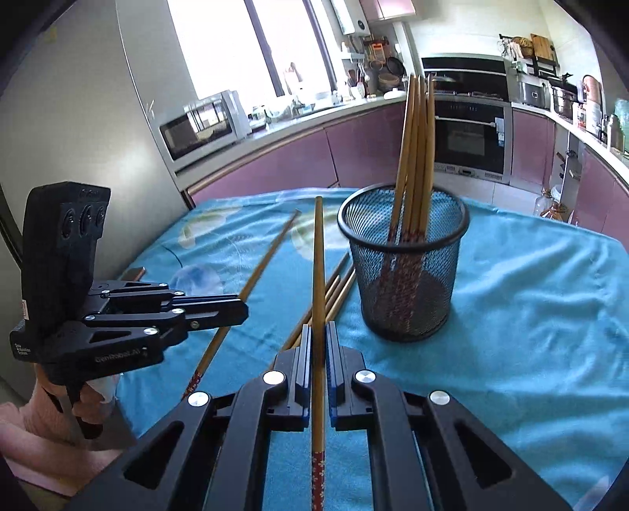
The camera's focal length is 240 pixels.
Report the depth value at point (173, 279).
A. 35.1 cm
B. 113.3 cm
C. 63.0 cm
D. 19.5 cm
A. 35.1 cm
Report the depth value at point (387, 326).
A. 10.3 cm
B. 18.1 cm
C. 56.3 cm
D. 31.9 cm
B. 18.1 cm
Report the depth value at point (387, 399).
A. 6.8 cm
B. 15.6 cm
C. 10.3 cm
A. 6.8 cm
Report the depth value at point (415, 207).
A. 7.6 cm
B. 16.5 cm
B. 16.5 cm
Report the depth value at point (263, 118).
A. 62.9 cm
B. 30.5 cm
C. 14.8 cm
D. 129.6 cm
D. 129.6 cm
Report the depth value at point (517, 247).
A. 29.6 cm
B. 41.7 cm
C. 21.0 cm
C. 21.0 cm
